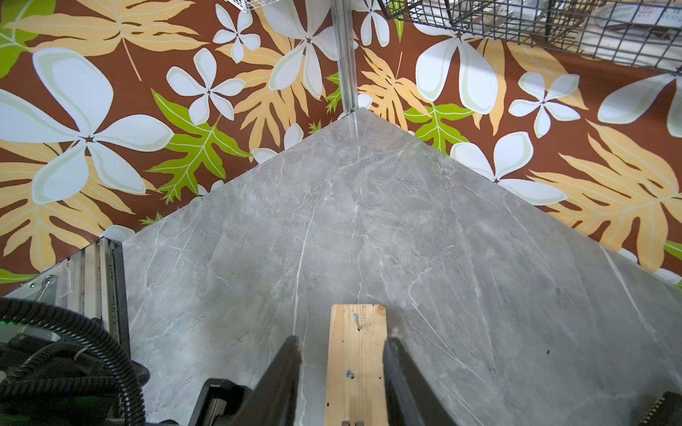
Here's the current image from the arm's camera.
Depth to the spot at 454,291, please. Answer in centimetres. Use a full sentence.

The camera sees the spot at 454,291 at a depth of 37.7 centimetres.

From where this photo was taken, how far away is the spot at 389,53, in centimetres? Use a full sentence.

The spot at 389,53 is at a depth of 56.7 centimetres.

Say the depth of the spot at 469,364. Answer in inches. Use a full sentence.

From the lens, the spot at 469,364 is about 12.6 inches away.

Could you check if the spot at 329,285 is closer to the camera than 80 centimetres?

yes

